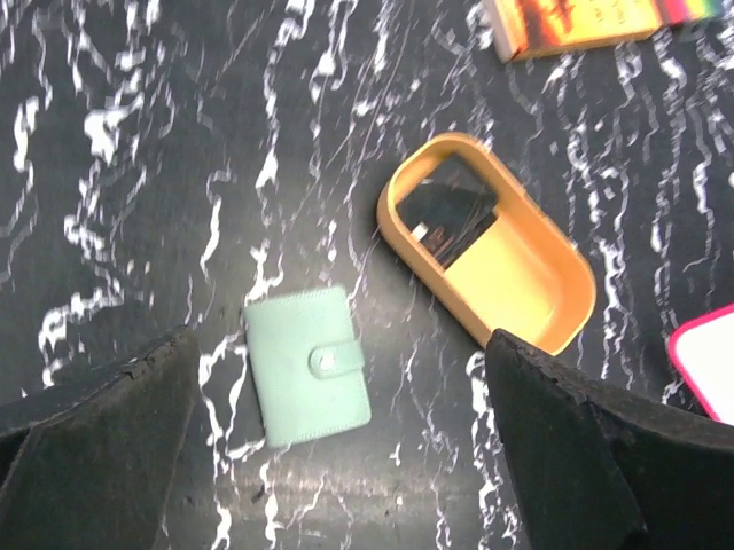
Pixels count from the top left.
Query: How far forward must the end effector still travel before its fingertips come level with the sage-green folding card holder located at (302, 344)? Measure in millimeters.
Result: 112 millimeters
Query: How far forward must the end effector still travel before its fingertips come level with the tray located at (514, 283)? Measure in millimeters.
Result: 187 millimeters
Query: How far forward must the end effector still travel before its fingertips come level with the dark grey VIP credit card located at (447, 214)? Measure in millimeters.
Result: 212 millimeters
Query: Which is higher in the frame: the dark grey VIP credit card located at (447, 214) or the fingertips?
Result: the dark grey VIP credit card located at (447, 214)
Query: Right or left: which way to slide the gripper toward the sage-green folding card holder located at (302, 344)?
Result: left
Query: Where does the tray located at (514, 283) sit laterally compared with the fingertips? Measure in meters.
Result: right 0.144 meters
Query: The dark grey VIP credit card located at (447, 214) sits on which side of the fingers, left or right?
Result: right
